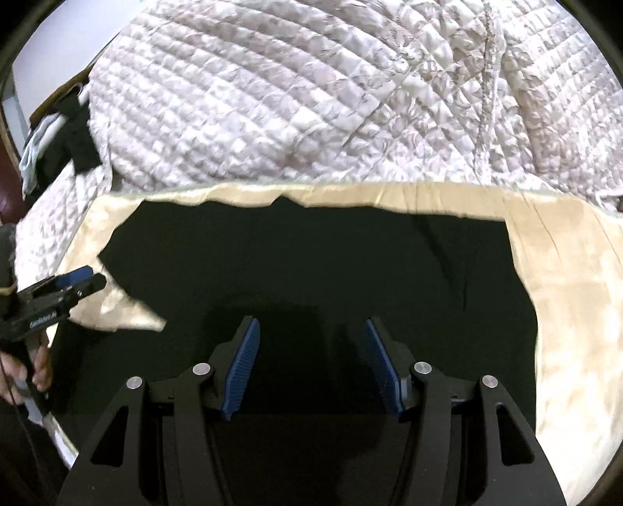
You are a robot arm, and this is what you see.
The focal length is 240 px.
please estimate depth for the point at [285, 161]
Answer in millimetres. The point at [285, 161] has a depth from the camera of 350 mm.
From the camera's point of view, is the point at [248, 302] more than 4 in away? yep
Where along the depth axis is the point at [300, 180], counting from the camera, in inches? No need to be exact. The point at [300, 180] has a depth from the camera of 14 in.
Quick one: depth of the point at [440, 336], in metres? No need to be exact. The depth of the point at [440, 336] is 0.15 m.
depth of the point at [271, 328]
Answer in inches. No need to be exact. From where the picture was taken, the point at [271, 328] is about 7 in away.
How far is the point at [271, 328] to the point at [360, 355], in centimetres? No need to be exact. The distance of the point at [271, 328] from the point at [360, 355] is about 7 cm.
